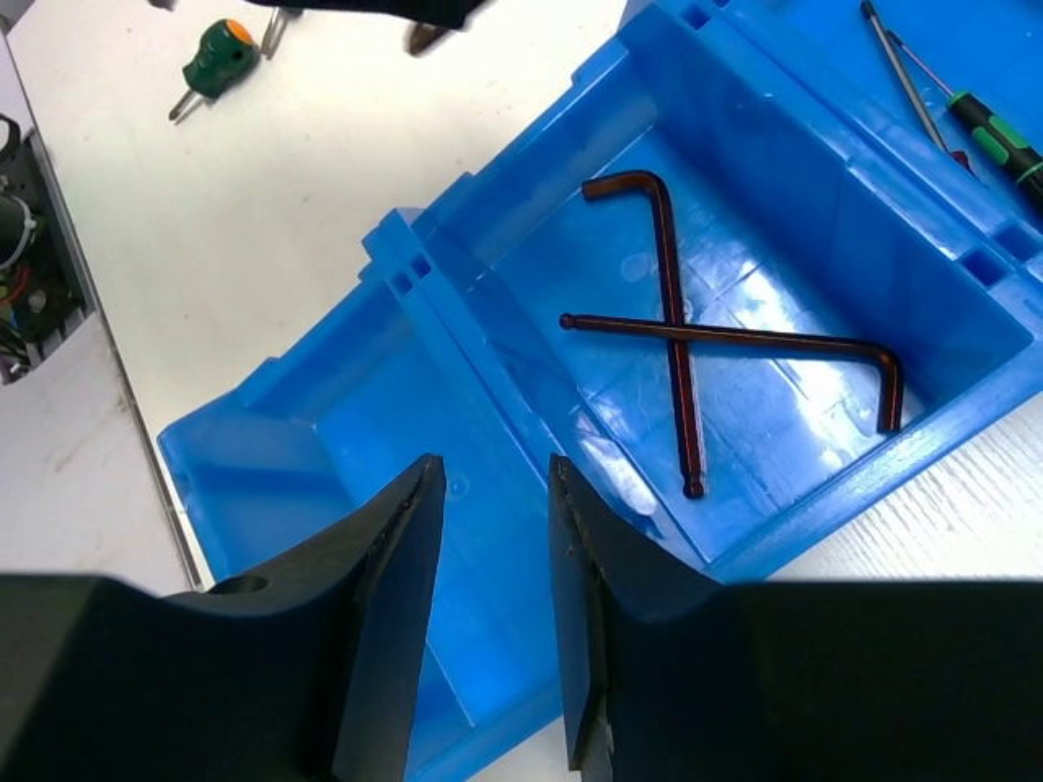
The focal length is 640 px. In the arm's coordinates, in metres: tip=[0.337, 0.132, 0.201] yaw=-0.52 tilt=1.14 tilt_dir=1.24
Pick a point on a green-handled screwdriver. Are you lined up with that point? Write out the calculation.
Green-handled screwdriver: at (1004, 145)
Going straight down, the gripper lands at: (648, 507)
Offset right in the image ≈ 0.162 m
Offset up in the image ≈ 0.149 m
Image right, in the arm's axes = (cos(yaw), sin(yaw)) = (cos(-0.52), sin(-0.52)) = (0.868, -0.497)
Image up, in the arm's axes = (-sin(yaw), cos(yaw)) = (0.497, 0.868)
Move = offset right × image right + offset up × image up = 0.162 × (0.868, -0.497) + 0.149 × (0.497, 0.868) = (0.215, 0.049) m
New position = tip + move = (0.337, 0.132) + (0.215, 0.049) = (0.552, 0.181) m
Length of the move = √(0.215² + 0.049²) = 0.221 m
Lined up (within 0.02 m)? 0.221 ≥ 0.02, so no
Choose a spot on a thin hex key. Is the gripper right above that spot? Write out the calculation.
Thin hex key: at (799, 342)
Going straight down, the gripper lands at: (648, 507)
Offset right in the image ≈ 0.075 m
Offset up in the image ≈ 0.074 m
Image right, in the arm's axes = (cos(yaw), sin(yaw)) = (cos(-0.52), sin(-0.52)) = (0.868, -0.497)
Image up, in the arm's axes = (-sin(yaw), cos(yaw)) = (0.497, 0.868)
Move = offset right × image right + offset up × image up = 0.075 × (0.868, -0.497) + 0.074 × (0.497, 0.868) = (0.102, 0.027) m
New position = tip + move = (0.337, 0.132) + (0.102, 0.027) = (0.439, 0.159) m
Length of the move = √(0.102² + 0.027²) = 0.106 m
Lined up (within 0.02 m)? 0.106 ≥ 0.02, so no
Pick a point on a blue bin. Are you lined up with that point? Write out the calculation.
Blue bin: at (817, 228)
Going straight down, the gripper lands at: (648, 507)
Offset right in the image ≈ 0.084 m
Offset up in the image ≈ 0.110 m
Image right, in the arm's axes = (cos(yaw), sin(yaw)) = (cos(-0.52), sin(-0.52)) = (0.868, -0.497)
Image up, in the arm's axes = (-sin(yaw), cos(yaw)) = (0.497, 0.868)
Move = offset right × image right + offset up × image up = 0.084 × (0.868, -0.497) + 0.110 × (0.497, 0.868) = (0.128, 0.054) m
New position = tip + move = (0.337, 0.132) + (0.128, 0.054) = (0.465, 0.186) m
Length of the move = √(0.128² + 0.054²) = 0.139 m
Lined up (within 0.02 m)? 0.139 ≥ 0.02, so no
